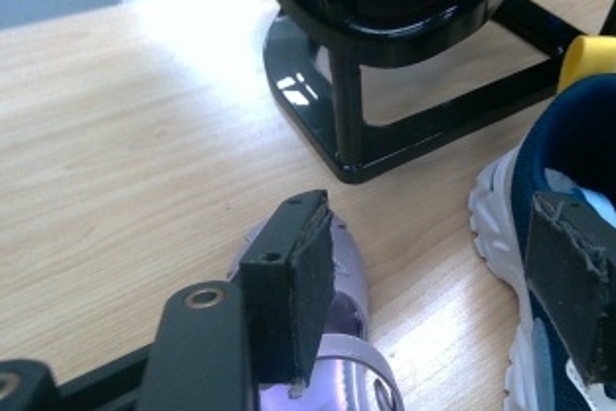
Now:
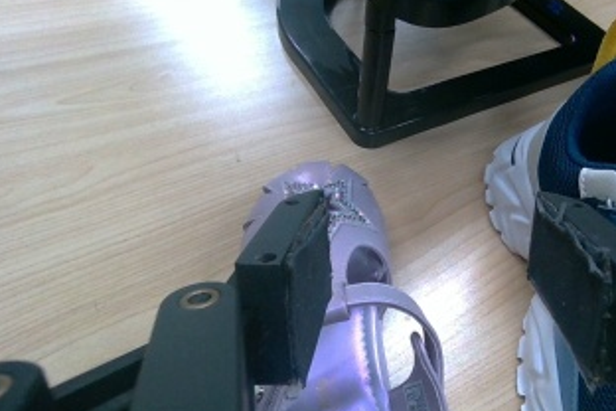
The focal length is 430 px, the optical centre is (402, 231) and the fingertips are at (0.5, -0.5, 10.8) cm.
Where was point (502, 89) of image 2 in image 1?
[487, 111]
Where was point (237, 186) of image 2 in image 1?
[227, 234]
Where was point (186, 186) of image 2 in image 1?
[179, 238]
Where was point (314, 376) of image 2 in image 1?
out of view
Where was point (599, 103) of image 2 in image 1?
[563, 128]
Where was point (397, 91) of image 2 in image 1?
[381, 124]
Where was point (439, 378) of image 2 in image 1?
out of view
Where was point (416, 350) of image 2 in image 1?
[382, 405]
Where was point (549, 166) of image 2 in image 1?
[520, 195]
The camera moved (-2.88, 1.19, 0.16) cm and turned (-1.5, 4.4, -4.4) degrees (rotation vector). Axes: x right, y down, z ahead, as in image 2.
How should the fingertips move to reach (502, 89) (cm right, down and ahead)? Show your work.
Match in image 1: (487, 111)
Lens distortion: small
With the camera's turn undone = (487, 111) rotated by (1.5, -4.4, 4.4) degrees = (463, 106)
Disparity in x = 463 - 502 = -39 px
Pixels from centre = 463 - 402 = 61 px
Depth = (focal length * move right - pixels from centre * move ahead) / disparity = (430 * (-2.88) - 61 * 0.16) / (-39) = (-1238.4 - 9.76) / (-39) = -1248.16 / (-39) = 32.0 cm
Right of the camera = (x - centre x) * depth / focal length = (502 - 402) * 32.0 / 430 = 7.4 cm
Down from the camera = (y - centre y) * depth / focal length = (89 - 231) * 32.0 / 430 = -10.6 cm
Offset = (right, down, depth) - fingertips = (7.4, -10.6, 32.0) - (0.5, -0.5, 10.8) = (6.9, -10.1, 21.2) cm
If I closed now, would that point be between the fingertips? no
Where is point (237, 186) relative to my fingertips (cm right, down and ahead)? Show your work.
Match in image 1: (227, 234)
Lens distortion: small
With the camera's turn undone = (227, 234) rotated by (1.5, -4.4, 4.4) degrees = (188, 207)
Disparity in x = 188 - 237 = -49 px
Pixels from centre = 188 - 402 = -214 px
Depth = (focal length * move right - pixels from centre * move ahead) / disparity = (430 * (-2.88) - (-214) * 0.16) / (-49) = (-1238.4 - (-34.24)) / (-49) = -1204.16 / (-49) = 24.6 cm
Right of the camera = (x - centre x) * depth / focal length = (237 - 402) * 24.6 / 430 = -9.4 cm
Down from the camera = (y - centre y) * depth / focal length = (186 - 231) * 24.6 / 430 = -2.6 cm
Offset = (right, down, depth) - fingertips = (-9.4, -2.6, 24.6) - (0.5, -0.5, 10.8) = (-9.9, -2.1, 13.8) cm
If I closed now, would that point be between the fingertips? no
